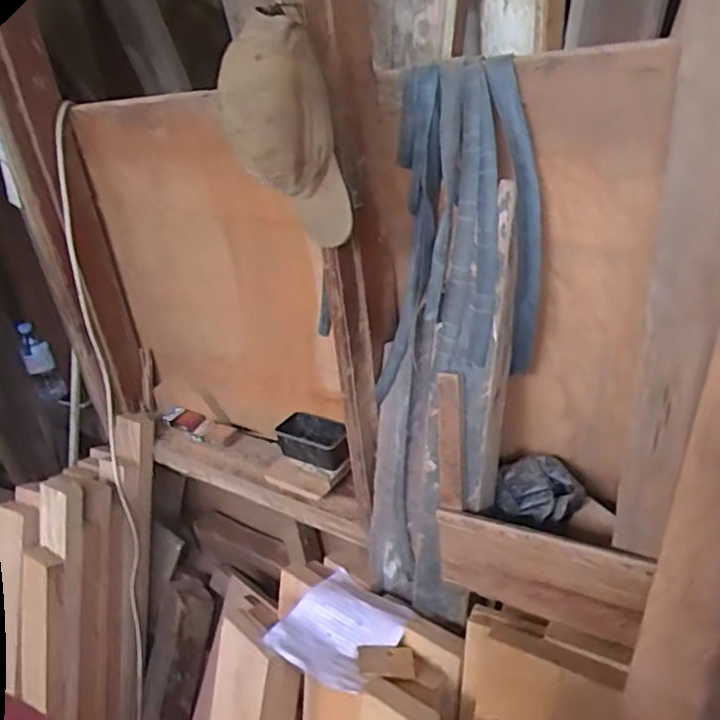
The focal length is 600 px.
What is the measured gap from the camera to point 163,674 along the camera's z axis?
1.309 m

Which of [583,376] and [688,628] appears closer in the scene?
[688,628]

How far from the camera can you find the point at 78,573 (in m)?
1.163

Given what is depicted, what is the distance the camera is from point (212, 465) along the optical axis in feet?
4.016

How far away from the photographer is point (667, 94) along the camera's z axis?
61.0 centimetres

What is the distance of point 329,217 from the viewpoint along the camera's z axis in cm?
71.6

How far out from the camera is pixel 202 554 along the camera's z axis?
1411 millimetres

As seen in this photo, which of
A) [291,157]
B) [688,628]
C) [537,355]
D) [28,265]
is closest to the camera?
[688,628]

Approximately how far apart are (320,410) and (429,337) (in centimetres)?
36.5

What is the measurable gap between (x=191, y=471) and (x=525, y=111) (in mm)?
934

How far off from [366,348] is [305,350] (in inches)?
9.58

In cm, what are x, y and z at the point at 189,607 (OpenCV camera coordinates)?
(-37.5, 54.3, 131.5)

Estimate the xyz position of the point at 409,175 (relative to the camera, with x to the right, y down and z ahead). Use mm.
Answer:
(67, -248, 800)

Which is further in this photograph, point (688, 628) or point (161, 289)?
point (161, 289)

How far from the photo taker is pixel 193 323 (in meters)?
1.229

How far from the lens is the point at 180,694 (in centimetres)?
131.2

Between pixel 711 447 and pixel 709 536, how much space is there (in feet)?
0.251

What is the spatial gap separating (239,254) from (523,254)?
53.3cm

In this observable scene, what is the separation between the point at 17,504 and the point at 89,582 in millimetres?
212

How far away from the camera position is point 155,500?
1397mm

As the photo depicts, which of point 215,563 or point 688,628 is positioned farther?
point 215,563

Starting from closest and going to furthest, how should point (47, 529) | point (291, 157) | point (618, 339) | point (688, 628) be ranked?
point (688, 628)
point (291, 157)
point (618, 339)
point (47, 529)

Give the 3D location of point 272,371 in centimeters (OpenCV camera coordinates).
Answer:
(-17.3, 2.4, 118.6)
